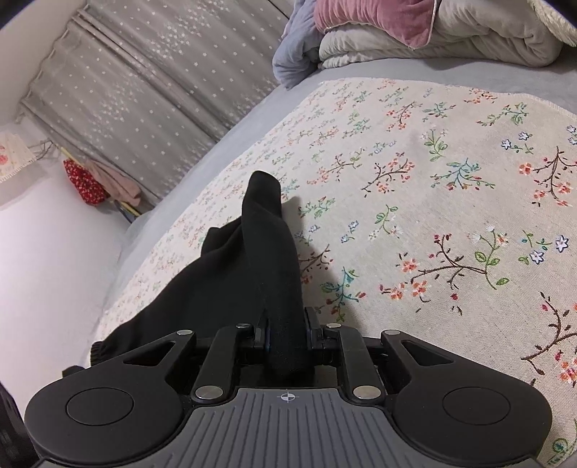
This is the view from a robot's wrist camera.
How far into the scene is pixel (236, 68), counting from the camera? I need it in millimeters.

Around 1705 mm.

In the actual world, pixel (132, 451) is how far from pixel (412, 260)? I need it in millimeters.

Around 177 mm.

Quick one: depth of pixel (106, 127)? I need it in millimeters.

Around 1693 mm.

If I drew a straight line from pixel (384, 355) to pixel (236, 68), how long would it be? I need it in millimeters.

Around 2214 mm.

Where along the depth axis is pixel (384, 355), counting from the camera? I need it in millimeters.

Around 82 mm.

